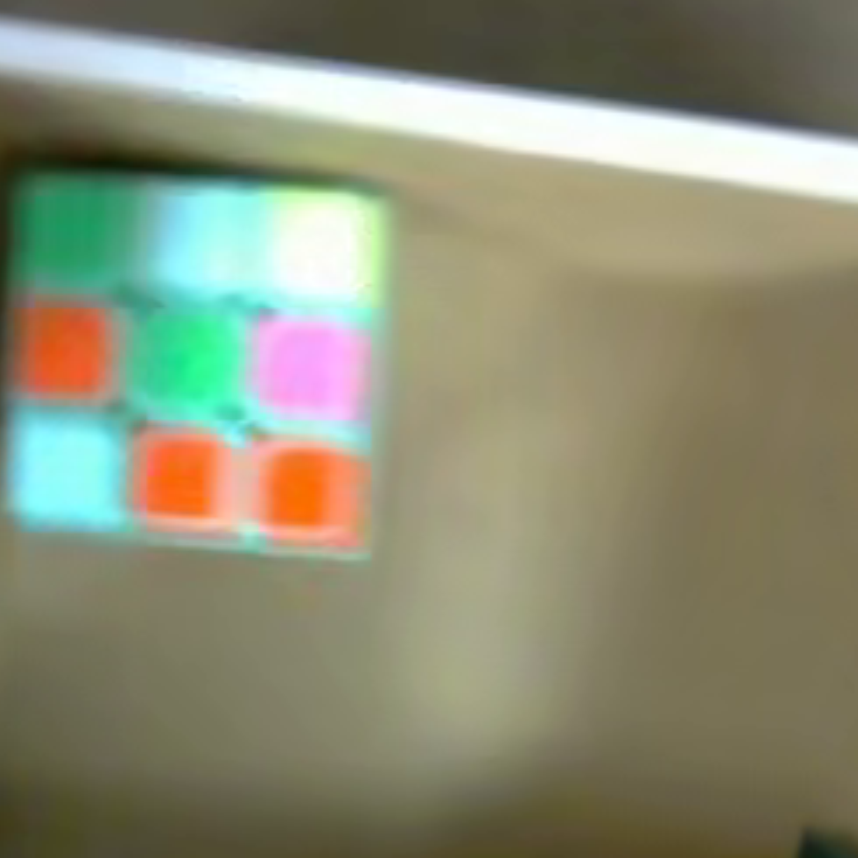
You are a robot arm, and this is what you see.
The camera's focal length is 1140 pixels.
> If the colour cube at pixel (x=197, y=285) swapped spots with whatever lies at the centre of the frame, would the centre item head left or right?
Left
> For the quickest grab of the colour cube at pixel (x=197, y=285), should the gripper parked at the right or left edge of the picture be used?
Left
